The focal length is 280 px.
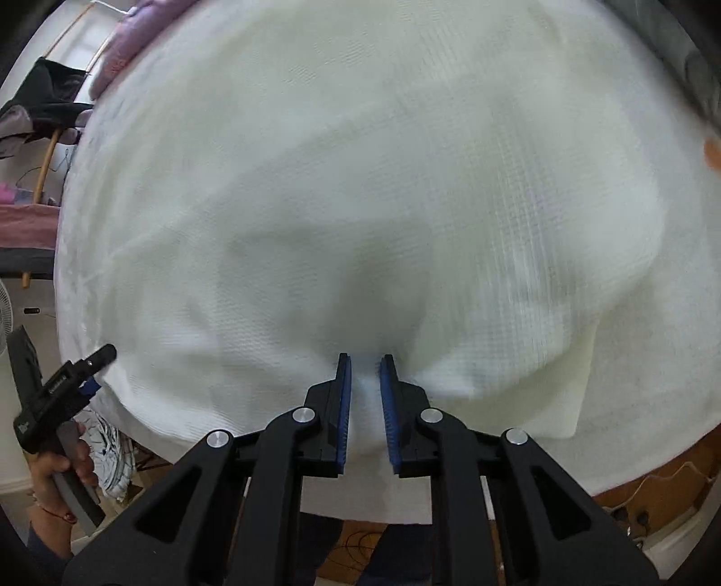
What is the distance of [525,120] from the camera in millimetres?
114

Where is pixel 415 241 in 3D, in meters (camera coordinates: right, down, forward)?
(0.027, -0.026, 0.133)

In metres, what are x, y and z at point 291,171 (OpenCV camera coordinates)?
(-0.041, -0.074, 0.151)

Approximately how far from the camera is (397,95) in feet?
0.44

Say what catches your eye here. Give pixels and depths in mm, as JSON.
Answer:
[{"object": "cream garment", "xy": [360, 203], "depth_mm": 140}]

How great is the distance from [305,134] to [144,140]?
0.23 metres

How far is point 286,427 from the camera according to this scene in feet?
0.24

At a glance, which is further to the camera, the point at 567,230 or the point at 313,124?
the point at 313,124

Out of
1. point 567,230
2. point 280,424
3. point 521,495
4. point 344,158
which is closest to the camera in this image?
point 521,495

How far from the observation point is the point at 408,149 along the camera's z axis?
0.436 ft

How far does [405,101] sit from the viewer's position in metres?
0.13

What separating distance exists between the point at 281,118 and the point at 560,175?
0.574ft

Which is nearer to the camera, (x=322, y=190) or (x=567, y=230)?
(x=567, y=230)

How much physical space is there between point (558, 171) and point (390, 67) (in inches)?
4.74

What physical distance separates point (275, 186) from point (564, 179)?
0.17 metres

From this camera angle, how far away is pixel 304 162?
0.15 metres

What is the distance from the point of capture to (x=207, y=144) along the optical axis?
0.18 metres

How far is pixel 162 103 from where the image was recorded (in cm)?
20.3
